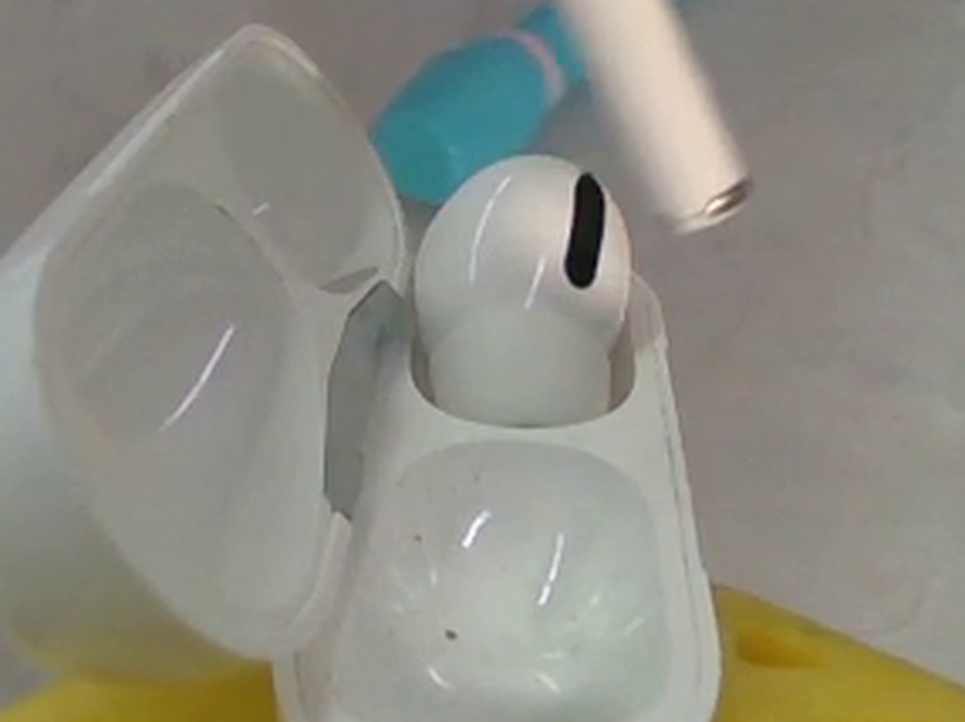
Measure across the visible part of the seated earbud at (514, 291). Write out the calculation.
Actual size ≈ 1.4 cm
Edge pixels: (413, 291), (629, 291)
Apparent size = 629 - 413 = 216 px
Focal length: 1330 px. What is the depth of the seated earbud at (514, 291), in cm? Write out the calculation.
Depth = focal length * actual size / apparent size = 1330 * 1.4 / 216 = 8.6 cm
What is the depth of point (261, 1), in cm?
56.3
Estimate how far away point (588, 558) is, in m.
0.067
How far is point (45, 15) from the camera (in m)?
0.544
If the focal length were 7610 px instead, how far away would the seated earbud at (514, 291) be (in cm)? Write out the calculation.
Depth = focal length * actual size / apparent size = 7610 * 1.4 / 216 = 49.3 cm
